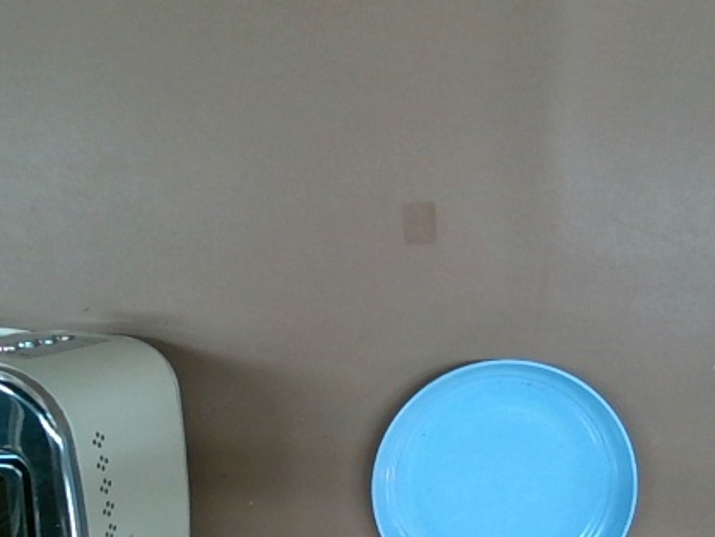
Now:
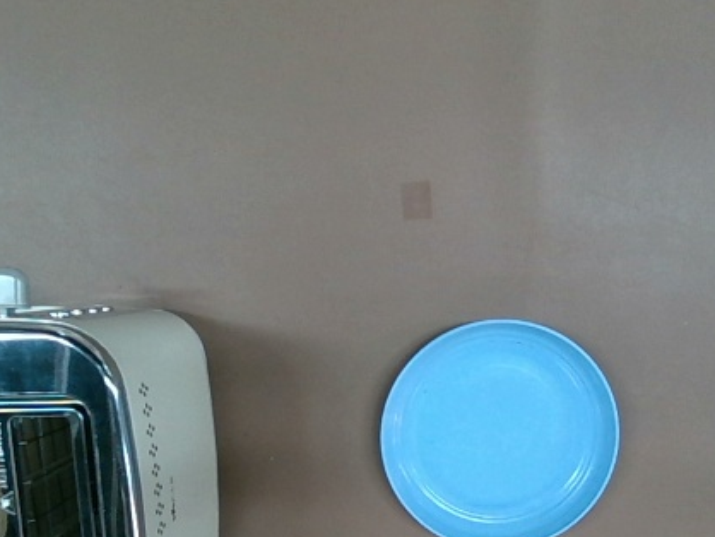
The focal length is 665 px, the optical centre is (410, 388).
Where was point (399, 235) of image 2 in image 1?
[399, 261]
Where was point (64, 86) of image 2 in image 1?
[28, 84]
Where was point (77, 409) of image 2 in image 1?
[15, 465]
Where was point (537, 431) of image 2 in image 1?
[546, 482]
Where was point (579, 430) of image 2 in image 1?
[592, 482]
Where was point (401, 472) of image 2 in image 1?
[393, 525]
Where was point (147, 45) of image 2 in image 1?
[124, 41]
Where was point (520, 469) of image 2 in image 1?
[526, 523]
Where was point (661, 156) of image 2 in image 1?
[693, 183]
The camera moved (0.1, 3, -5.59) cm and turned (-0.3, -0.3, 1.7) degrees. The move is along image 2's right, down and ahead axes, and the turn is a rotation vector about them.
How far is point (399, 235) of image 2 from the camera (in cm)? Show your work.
In image 1: (399, 261)
Lens distortion: small
Without the rotation = (399, 261) rotated by (0.3, 0.3, -1.7) degrees = (399, 258)
Disparity in y = 258 − 235 = 23 px
Pixels from centre = 258 − 388 = -130 px
Depth = (focal length × move down − pixels from centre × move ahead) / disparity = (665 × 3 − (-130) × (-5.59)) / 23 = (1995 − 726.7) / 23 = 1268.3 / 23 = 55.1 cm
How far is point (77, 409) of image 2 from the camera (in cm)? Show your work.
In image 1: (15, 465)
Lens distortion: small
Without the rotation = (15, 465) rotated by (0.3, 0.3, -1.7) degrees = (22, 473)
Disparity in y = 473 − 409 = 64 px
Pixels from centre = 473 − 388 = 85 px
Depth = (focal length × move down − pixels from centre × move ahead) / disparity = (665 × 3 − 85 × (-5.59)) / 64 = (1995 − (-475.15)) / 64 = 2470.15 / 64 = 38.6 cm
